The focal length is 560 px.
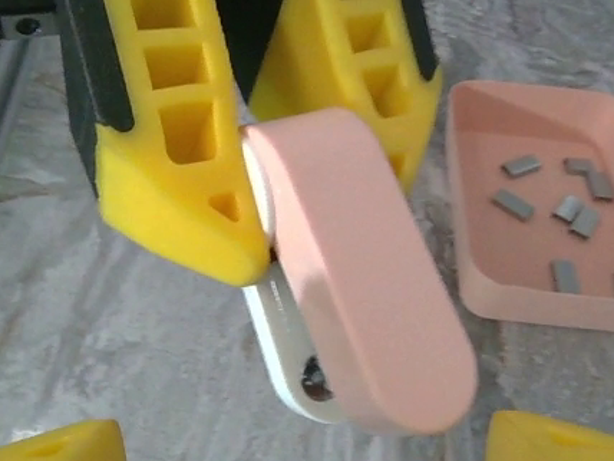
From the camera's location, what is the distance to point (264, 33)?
0.138 m

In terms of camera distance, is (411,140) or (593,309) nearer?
(411,140)

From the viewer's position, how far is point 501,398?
0.302 m

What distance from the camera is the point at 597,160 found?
41.9 cm

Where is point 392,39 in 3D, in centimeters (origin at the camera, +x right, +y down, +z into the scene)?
(1.8, -4.0, 11.9)

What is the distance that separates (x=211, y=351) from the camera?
1.022 feet

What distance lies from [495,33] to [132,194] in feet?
1.674

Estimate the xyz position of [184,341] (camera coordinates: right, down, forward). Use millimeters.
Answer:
(-69, 62, 315)

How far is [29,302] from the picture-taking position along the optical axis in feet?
1.067

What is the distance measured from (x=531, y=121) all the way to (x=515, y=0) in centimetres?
21.7

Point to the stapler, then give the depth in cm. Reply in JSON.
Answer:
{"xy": [363, 275], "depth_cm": 9.5}

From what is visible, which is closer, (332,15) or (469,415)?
(332,15)

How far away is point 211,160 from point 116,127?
0.017 m

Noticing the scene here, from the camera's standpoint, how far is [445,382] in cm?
9.3

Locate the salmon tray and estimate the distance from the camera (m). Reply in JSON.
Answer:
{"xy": [557, 302], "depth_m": 0.300}

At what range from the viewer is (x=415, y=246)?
10.1cm

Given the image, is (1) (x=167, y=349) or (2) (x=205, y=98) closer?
(2) (x=205, y=98)

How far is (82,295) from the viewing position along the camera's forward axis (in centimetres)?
33.0

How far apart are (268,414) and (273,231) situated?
0.210m
